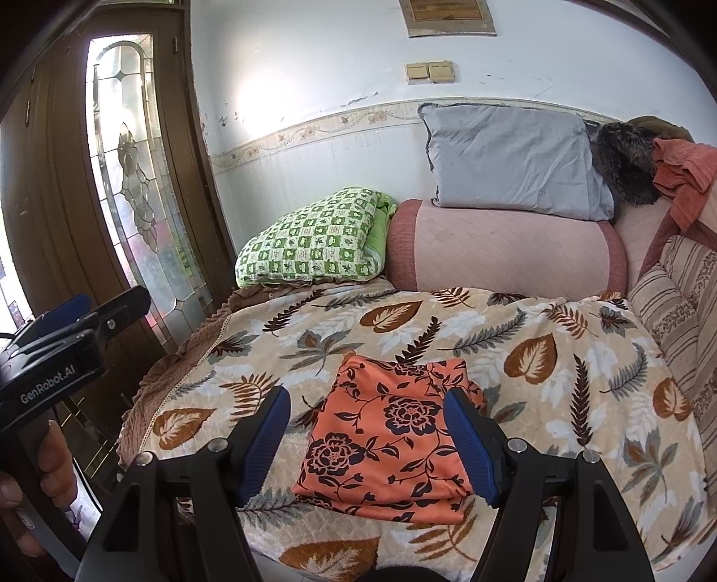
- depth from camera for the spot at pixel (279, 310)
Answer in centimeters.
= 78.4
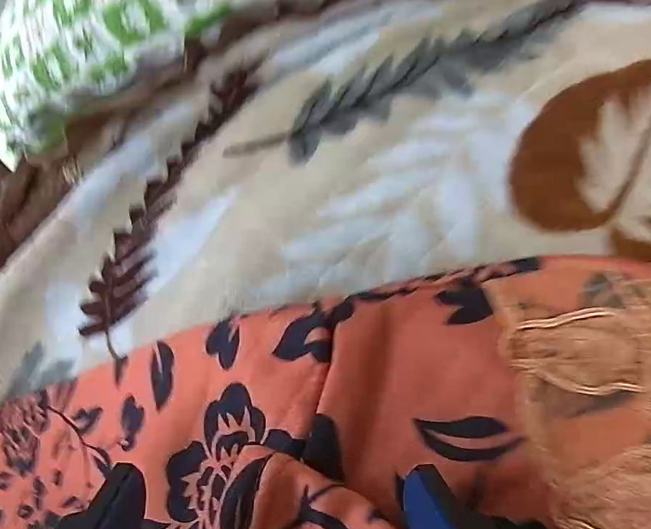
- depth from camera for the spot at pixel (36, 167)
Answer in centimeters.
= 31.3
